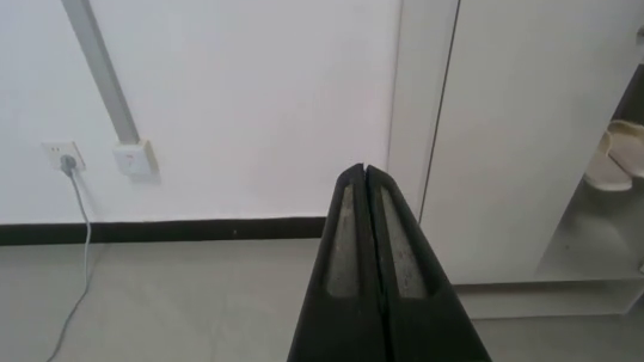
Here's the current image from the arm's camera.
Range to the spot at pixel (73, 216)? I'd say 0.763 metres.
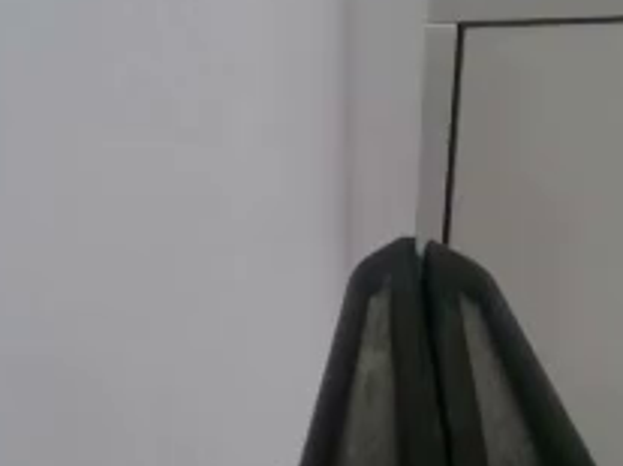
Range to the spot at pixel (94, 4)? I'd say 0.454 metres.
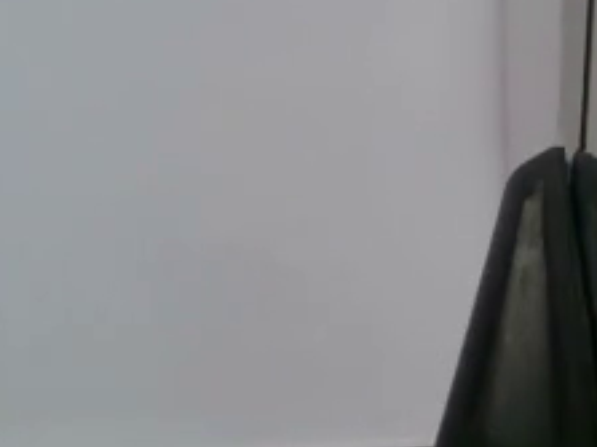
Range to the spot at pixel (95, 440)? I'd say 0.742 metres.
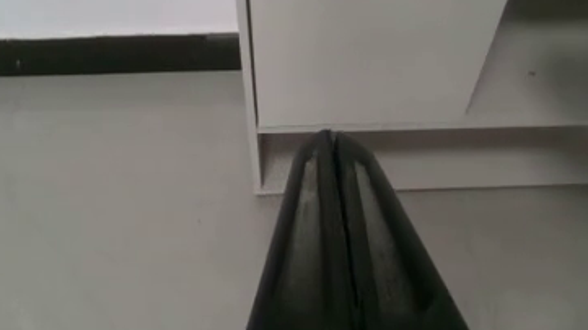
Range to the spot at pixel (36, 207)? I'd say 0.572 metres.
